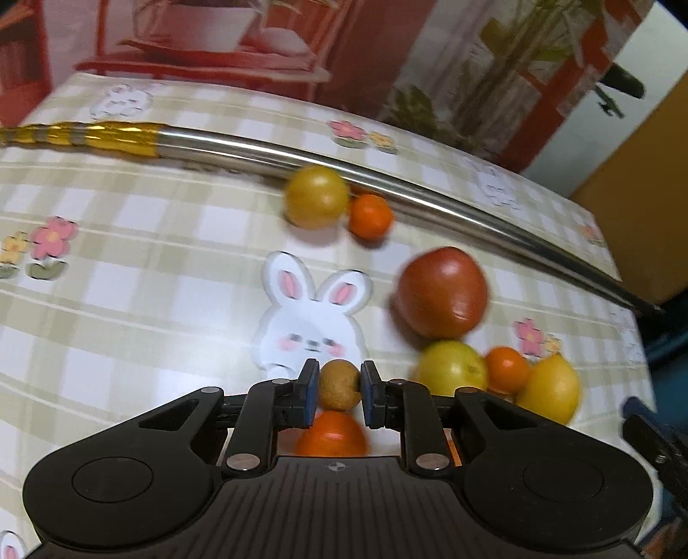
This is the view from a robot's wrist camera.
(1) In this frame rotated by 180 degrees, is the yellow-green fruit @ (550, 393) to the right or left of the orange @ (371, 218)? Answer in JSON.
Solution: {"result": "left"}
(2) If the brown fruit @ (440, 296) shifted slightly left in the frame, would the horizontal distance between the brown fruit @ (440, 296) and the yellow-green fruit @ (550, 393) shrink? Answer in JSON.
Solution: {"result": "no"}
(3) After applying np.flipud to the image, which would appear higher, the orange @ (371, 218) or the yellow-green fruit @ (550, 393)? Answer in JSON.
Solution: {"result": "the yellow-green fruit"}
